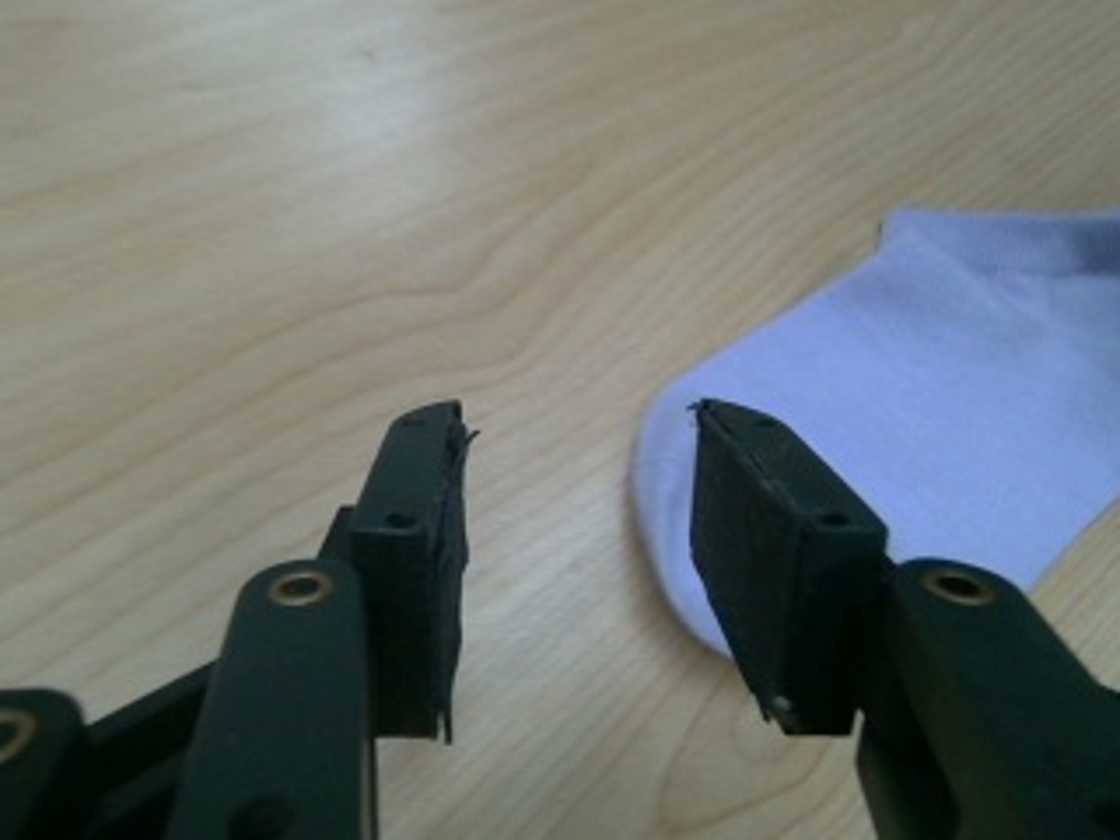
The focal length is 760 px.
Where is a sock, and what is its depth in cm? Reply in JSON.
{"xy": [992, 376], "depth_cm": 19.1}
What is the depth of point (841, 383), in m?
0.186
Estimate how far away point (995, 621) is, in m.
0.064
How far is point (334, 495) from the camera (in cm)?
15.9
